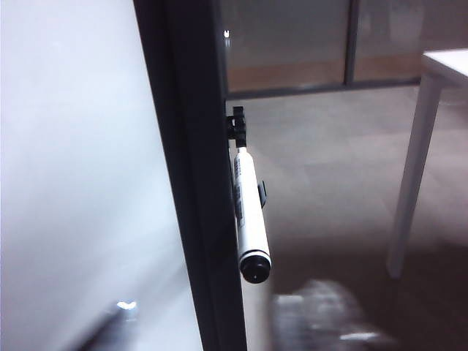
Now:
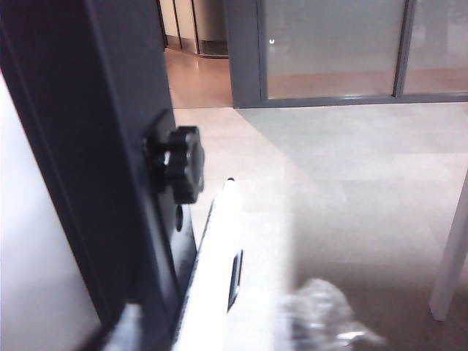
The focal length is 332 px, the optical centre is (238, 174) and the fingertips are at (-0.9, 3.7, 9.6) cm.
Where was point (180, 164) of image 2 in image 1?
[243, 125]
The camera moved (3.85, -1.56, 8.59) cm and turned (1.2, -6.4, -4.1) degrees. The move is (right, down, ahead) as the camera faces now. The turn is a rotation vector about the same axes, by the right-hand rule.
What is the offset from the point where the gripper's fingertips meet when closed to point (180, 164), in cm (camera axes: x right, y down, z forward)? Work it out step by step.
In image 1: (243, 125)
Lens distortion: small
With the camera's turn undone = (243, 125) rotated by (-1.2, 6.4, 4.1) degrees = (283, 134)
Shift in x = 283 - 180 = 103 px
Pixels from centre = 283 - 238 = 45 px
Depth = (focal length * move right - pixels from centre * move ahead) / shift = (332 * 3.85 - 45 * 8.59) / 103 = (1278.2 - 386.55) / 103 = 891.65 / 103 = 8.7 cm
Right of the camera = (x - centre x) * depth / focal length = (180 - 238) * 8.7 / 332 = -1.5 cm
Down from the camera = (y - centre y) * depth / focal length = (164 - 174) * 8.7 / 332 = -0.3 cm
From the fingertips = (right, down, depth) - fingertips = (-1.5, -0.3, 8.7) - (-0.9, 3.7, 9.6) = (-0.6, -4.0, -0.9) cm
Between the fingers? no
